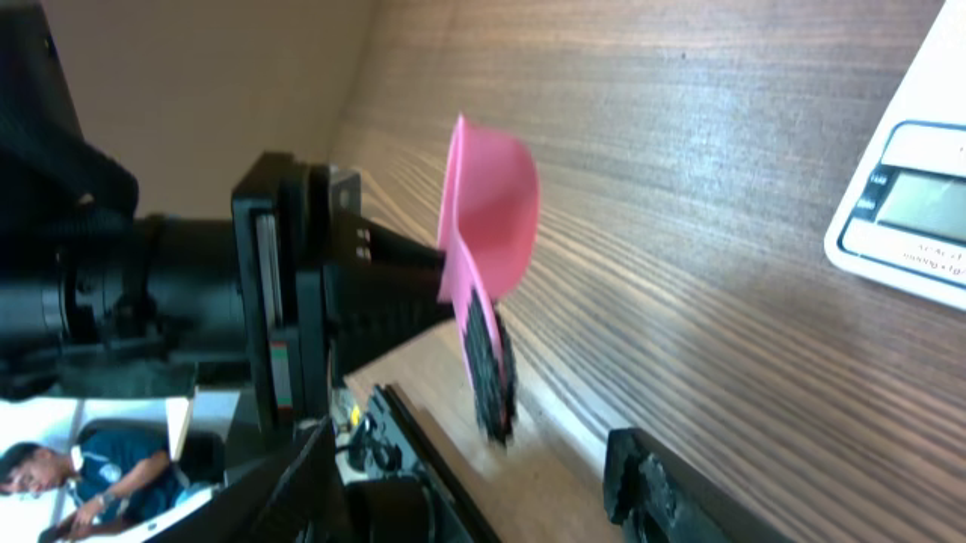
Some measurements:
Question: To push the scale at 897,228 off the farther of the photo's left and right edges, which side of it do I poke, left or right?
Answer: right

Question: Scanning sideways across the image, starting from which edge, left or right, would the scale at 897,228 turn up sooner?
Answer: right

